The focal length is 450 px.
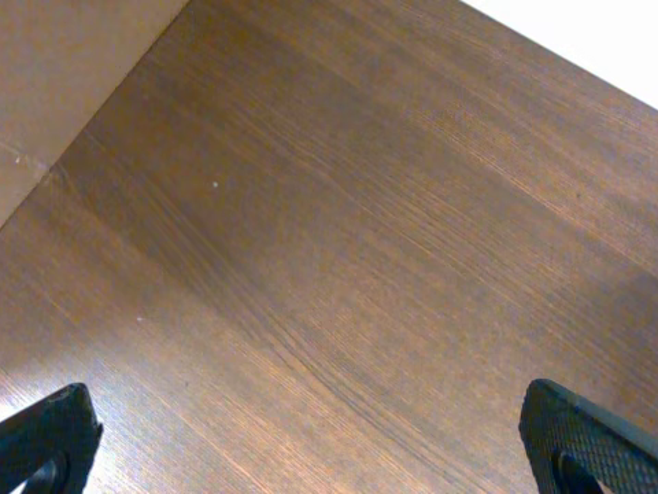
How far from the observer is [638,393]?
40.3 cm

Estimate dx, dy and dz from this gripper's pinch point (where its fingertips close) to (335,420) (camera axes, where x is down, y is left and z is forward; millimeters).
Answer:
(128, -10, 319)

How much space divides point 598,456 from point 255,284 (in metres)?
0.388

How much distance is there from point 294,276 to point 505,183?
230 millimetres

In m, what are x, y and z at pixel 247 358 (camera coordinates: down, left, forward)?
(0.109, 0.079, 0.430)

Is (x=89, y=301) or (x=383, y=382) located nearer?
(x=383, y=382)

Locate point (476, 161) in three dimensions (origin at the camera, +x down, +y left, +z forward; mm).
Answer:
(-87, -148, 454)

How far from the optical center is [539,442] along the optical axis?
91 mm

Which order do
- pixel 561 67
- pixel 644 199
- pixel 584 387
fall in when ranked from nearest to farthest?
pixel 584 387
pixel 644 199
pixel 561 67

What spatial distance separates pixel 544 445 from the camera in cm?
8.9

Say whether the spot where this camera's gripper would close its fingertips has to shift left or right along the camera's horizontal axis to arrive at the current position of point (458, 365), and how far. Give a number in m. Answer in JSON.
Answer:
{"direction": "right", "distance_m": 0.124}

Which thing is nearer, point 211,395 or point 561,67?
point 211,395

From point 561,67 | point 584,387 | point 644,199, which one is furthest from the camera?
point 561,67

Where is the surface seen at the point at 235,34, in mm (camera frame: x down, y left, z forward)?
(-241, 107, 501)

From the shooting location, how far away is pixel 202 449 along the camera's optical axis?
0.416 m

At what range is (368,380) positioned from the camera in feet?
1.376

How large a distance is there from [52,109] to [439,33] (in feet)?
1.358

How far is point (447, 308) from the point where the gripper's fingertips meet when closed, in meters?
0.354

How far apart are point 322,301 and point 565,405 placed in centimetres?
35.8

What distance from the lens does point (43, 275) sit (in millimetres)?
459

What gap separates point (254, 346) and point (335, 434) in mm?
112

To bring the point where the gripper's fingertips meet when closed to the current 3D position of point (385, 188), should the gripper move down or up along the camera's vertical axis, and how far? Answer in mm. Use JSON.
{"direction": "up", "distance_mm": 93}

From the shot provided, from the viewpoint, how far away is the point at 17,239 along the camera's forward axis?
1.539 feet

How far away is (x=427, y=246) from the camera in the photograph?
44.1 centimetres

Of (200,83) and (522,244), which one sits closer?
(522,244)

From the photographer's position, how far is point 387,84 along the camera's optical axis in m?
0.477

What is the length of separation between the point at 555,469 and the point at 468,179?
1.290 ft
